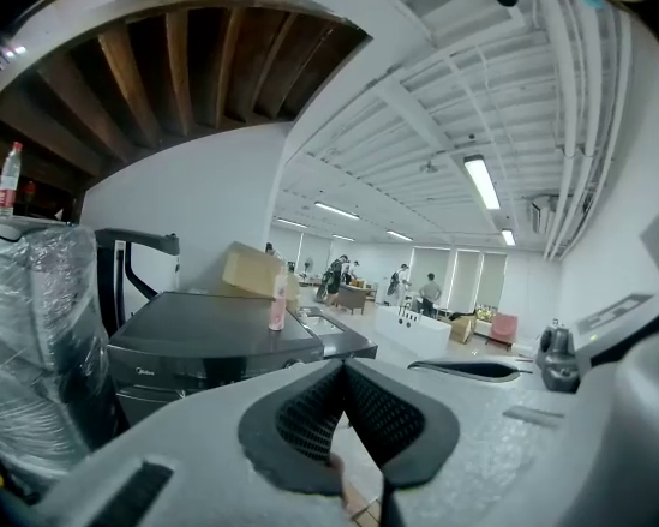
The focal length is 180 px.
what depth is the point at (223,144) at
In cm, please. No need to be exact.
approximately 140 cm

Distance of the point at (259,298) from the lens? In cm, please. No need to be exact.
approximately 93 cm

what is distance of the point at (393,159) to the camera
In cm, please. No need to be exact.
approximately 221 cm

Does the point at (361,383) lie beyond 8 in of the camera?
no

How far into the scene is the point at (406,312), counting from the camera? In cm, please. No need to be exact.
approximately 351 cm

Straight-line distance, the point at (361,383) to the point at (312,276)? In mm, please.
approximately 5357 mm

